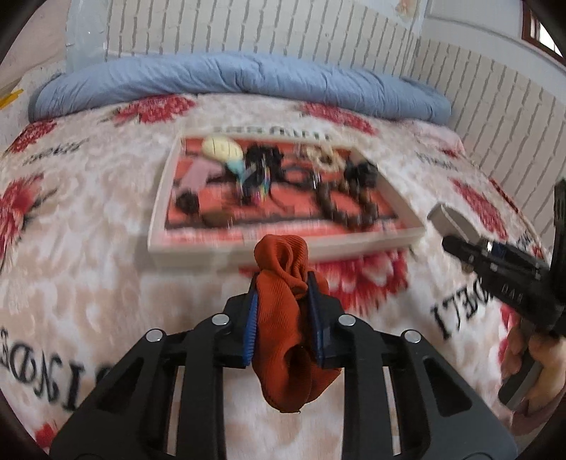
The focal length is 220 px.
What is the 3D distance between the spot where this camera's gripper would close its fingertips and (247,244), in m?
0.057

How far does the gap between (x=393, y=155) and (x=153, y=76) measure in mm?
770

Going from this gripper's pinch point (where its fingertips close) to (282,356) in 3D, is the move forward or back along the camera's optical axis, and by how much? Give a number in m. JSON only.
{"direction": "back", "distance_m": 0.051}

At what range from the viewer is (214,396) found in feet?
0.139

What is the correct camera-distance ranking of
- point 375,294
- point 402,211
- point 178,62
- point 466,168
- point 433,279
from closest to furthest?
point 375,294 → point 433,279 → point 402,211 → point 178,62 → point 466,168

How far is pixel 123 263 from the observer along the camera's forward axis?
167 mm

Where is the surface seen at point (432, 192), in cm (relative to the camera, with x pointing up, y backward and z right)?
(7.4, -40.4, 33.7)

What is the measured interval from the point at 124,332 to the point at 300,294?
14.8 centimetres

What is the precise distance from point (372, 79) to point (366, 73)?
0.063 m

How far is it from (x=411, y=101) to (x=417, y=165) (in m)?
0.501

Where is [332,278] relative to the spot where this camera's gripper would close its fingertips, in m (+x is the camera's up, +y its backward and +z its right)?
(-0.019, -0.082, 0.050)

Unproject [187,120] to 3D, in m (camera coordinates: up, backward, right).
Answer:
(0.239, -0.424, -0.217)

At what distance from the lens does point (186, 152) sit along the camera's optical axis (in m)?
0.316

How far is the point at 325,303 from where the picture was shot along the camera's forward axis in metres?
0.089

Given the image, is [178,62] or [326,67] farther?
[326,67]

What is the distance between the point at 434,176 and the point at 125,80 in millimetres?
1002

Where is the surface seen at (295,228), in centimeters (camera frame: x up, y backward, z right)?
(-0.3, -24.7, 1.4)

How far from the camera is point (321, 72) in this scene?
69.6 centimetres

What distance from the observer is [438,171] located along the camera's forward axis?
53.4 centimetres

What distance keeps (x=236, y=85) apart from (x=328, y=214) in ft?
2.012

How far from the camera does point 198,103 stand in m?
0.527

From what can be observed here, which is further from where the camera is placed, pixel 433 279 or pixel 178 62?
pixel 178 62

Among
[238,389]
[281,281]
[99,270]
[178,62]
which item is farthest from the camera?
[178,62]

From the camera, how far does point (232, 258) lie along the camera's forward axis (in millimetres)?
182

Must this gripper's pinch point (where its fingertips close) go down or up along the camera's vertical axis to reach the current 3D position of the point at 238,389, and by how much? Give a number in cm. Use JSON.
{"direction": "down", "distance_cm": 8.5}

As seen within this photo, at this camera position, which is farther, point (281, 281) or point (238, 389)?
point (238, 389)

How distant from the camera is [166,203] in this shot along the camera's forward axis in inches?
8.71
